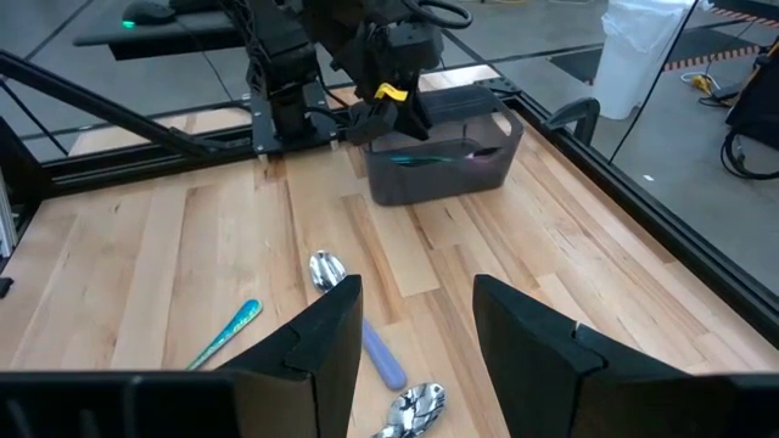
How should the silver spoon at <418, 406> be displaced, using the camera's left/right, up/down and forward/back directions, so that it sits where the teal handle at <250, 309> is? (Unit: cm) -> 16.0 centimetres to the left / 5.5 centimetres up / 9.0 centimetres forward
Which direction, right or left, would a robot push the lavender handle at <387, 366> to get it to the teal handle at <250, 309>? -> left
Approaching the lavender handle at <387, 366>: gripper up or down in frame? -> down
